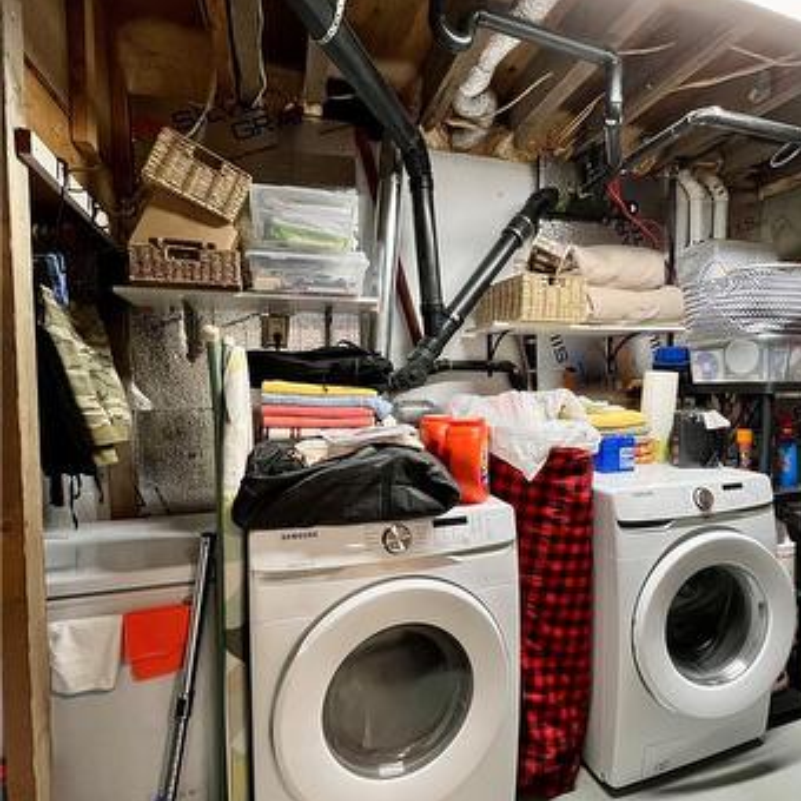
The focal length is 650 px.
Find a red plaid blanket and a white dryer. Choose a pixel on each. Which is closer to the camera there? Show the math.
Red plaid blanket: pixel (552, 616), depth ~ 196.4 cm
White dryer: pixel (380, 698), depth ~ 171.4 cm
Depths: 171.4 < 196.4
Closer: white dryer
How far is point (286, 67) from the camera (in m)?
2.44
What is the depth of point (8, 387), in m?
1.36
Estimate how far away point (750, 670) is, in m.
2.00
